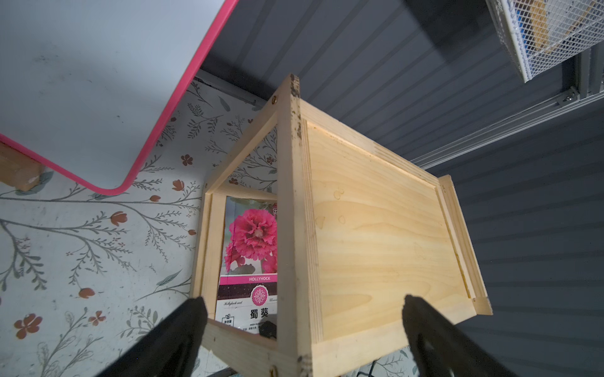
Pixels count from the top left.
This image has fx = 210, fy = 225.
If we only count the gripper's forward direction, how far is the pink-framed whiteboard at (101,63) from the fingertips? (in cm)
11.6
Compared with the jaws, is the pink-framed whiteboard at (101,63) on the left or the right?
left
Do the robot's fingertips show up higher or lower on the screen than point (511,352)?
higher
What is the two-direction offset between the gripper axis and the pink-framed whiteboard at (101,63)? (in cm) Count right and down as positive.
-14.8, -9.5
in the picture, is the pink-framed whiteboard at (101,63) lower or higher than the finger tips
higher
